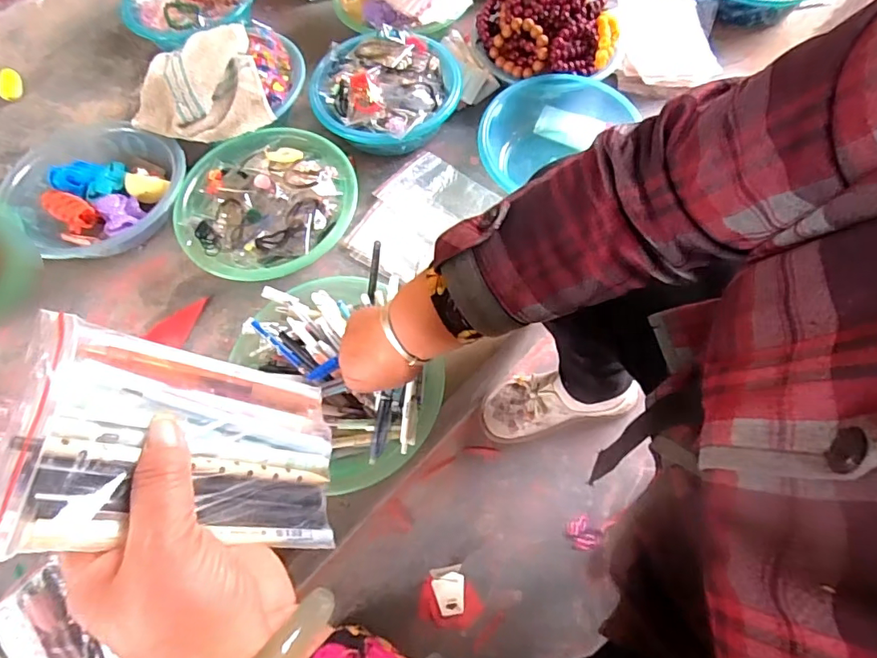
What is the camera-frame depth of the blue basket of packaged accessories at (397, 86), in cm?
75.5
